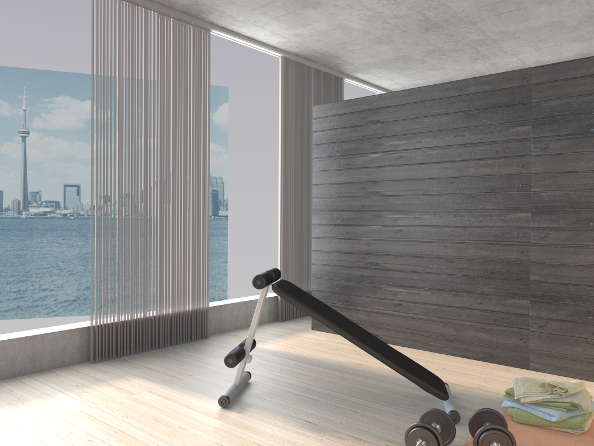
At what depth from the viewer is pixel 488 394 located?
10.3 ft

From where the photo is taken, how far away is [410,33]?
4.73 meters

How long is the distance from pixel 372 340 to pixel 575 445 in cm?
110

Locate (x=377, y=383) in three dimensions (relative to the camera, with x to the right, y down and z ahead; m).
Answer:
(0.52, 1.04, 3.33)

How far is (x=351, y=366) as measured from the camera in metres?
3.71

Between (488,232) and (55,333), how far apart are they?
3206 mm

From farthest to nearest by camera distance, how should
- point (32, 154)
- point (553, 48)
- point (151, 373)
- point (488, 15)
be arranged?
point (32, 154) → point (553, 48) → point (488, 15) → point (151, 373)

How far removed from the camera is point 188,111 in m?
4.43

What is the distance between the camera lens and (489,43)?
16.3 ft

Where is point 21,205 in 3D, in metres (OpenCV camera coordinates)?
(-16.16, -1.00, 30.14)

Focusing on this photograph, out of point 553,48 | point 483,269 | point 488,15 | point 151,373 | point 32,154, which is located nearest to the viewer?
point 151,373

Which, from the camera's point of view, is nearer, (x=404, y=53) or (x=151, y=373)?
(x=151, y=373)

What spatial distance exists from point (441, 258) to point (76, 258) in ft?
101

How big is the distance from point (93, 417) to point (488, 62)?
506cm

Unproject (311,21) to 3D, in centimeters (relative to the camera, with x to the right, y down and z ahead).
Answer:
(12, -174, 443)

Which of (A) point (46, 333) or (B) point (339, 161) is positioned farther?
(B) point (339, 161)

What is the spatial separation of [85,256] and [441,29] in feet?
100

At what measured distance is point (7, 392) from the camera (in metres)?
3.12

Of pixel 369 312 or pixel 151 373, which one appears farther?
pixel 369 312

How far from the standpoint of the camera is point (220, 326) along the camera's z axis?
477 cm

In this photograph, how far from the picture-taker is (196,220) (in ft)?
14.7

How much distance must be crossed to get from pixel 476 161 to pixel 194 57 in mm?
2487

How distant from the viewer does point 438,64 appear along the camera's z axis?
5659mm
